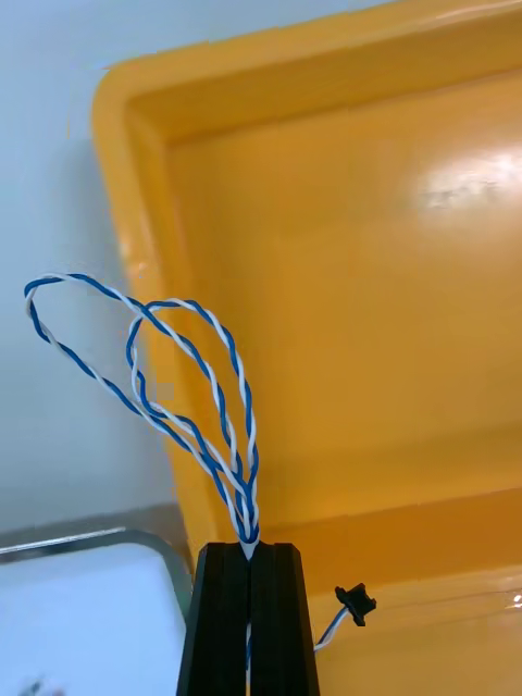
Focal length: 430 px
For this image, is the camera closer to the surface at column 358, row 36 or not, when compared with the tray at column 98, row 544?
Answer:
Yes.
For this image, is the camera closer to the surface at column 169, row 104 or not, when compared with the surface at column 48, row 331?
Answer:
Yes.
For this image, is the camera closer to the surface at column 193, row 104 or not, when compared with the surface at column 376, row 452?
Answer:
Yes.
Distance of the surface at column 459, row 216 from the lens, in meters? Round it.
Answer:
0.27 m.
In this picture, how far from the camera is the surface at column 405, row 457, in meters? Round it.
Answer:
0.30 m.
